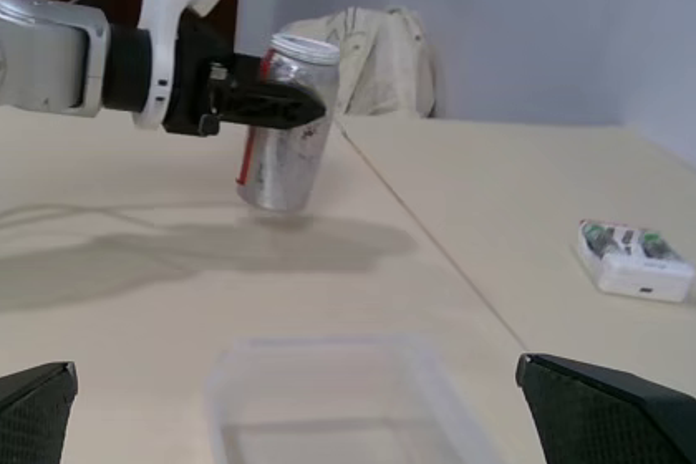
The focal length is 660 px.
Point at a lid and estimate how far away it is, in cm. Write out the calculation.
Pixel: (310, 50)
Edges: (271, 42), (338, 56)
Size in the image = √((338 - 271)² + (56 - 42)²) = 68 px
Real size ≈ 4.5 cm
Depth = focal length · real size / size in the image = 660 · 4.5 / 68 = 43.7 cm
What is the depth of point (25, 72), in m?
0.354
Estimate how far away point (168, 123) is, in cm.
41.1
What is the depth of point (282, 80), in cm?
41.5
